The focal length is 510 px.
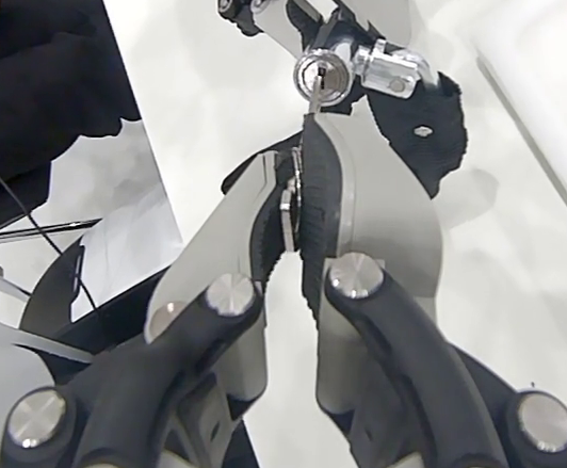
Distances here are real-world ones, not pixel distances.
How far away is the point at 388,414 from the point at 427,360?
0.01m

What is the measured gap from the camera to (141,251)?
767mm

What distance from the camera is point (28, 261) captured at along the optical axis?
1.36 meters

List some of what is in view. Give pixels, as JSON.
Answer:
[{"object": "keyhole", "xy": [318, 77]}]

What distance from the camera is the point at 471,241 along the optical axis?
312 mm

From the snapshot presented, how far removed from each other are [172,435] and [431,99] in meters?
0.16

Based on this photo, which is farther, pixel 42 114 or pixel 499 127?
pixel 42 114

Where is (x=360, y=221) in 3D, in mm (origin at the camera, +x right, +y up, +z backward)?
(14, 2, -98)

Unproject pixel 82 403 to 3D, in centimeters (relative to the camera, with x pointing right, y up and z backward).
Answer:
(-3.0, -2.4, -7.8)

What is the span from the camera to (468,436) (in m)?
0.07

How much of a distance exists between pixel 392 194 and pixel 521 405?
0.04m

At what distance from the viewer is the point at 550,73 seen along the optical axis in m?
0.26

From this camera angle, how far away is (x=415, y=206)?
9.9 cm

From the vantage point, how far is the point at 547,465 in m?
0.07

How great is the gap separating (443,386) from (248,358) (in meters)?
0.03

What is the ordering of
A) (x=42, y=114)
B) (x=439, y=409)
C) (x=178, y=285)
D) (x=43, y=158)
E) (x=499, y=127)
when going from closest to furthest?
(x=439, y=409) < (x=178, y=285) < (x=499, y=127) < (x=42, y=114) < (x=43, y=158)

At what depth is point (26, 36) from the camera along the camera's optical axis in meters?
0.67

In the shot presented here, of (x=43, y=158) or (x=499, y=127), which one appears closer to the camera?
(x=499, y=127)
